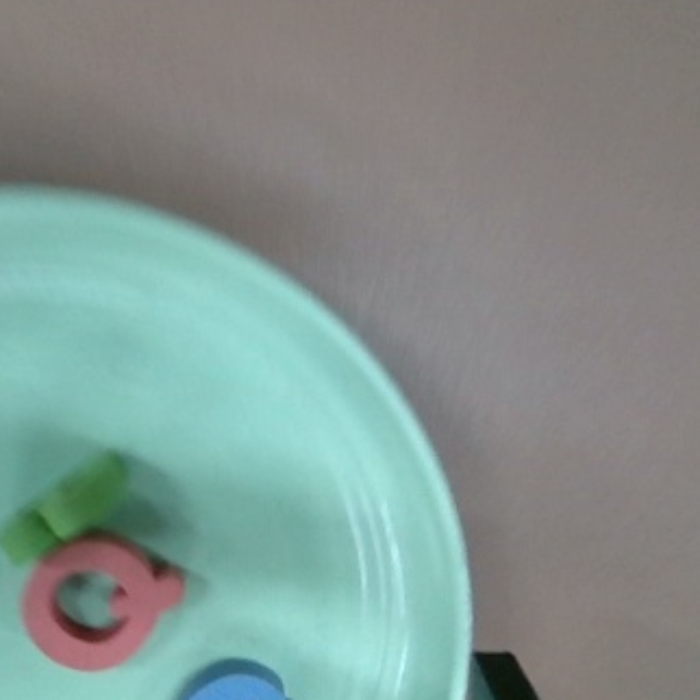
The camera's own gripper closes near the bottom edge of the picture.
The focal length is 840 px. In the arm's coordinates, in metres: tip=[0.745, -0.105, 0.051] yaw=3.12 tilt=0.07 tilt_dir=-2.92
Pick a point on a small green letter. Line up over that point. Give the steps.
Small green letter: pixel (64, 507)
Going straight down, the gripper lands at: (222, 591)
Gap right in the picture: about -0.037 m
Gap up in the picture: about 0.024 m
Picture right, in the arm's axes = (cos(yaw), sin(yaw)) = (cos(3.12), sin(3.12)) = (-1.000, 0.022)
Picture up, in the arm's axes = (-sin(yaw), cos(yaw)) = (-0.022, -1.000)
Move = gap right * picture right + gap up * picture up = -0.037 * (-1.000, 0.022) + 0.024 * (-0.022, -1.000) = (0.036, -0.025) m
Goal = tip + move = (0.745, -0.105) + (0.036, -0.025) = (0.781, -0.130) m
Length of the move = sqrt(0.036^2 + (-0.025)^2) = 0.044 m
Lined up to begin with (within 0.02 m)? 0.044 >= 0.02, so no
